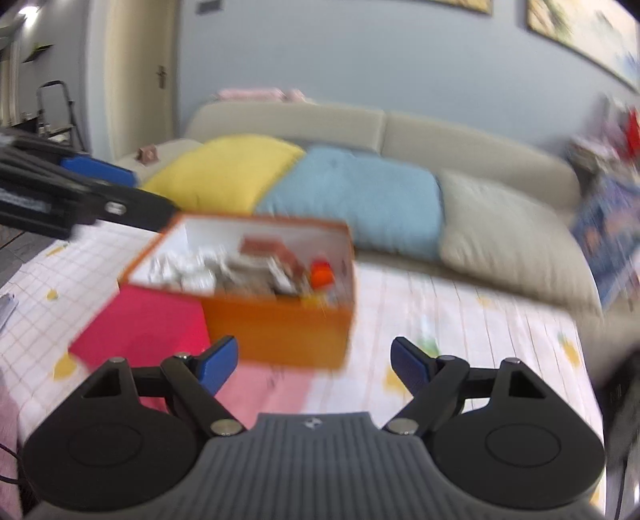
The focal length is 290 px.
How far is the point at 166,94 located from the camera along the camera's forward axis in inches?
96.37

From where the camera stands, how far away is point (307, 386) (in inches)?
14.00

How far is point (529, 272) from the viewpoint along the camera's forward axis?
500 mm

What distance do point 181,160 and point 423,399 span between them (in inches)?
35.65

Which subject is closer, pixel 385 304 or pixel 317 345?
pixel 317 345

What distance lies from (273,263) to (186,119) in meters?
1.623

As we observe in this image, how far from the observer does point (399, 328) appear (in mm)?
449

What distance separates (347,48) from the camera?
1112 millimetres

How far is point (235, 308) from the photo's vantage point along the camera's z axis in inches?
12.44

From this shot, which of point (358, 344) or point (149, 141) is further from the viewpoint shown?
point (149, 141)

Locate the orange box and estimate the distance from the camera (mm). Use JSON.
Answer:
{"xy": [280, 332], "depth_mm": 333}

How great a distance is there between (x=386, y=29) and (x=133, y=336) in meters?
1.475

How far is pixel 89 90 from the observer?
1516mm

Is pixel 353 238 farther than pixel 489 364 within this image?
Yes

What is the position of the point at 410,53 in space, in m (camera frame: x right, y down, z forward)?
(0.427, -0.976, 1.047)

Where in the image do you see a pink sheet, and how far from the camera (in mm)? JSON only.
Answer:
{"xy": [144, 324], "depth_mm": 262}

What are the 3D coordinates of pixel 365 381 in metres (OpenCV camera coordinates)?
(0.064, 0.143, 0.366)

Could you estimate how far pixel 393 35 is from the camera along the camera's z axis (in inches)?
40.06

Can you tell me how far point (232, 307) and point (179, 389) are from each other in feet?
0.827
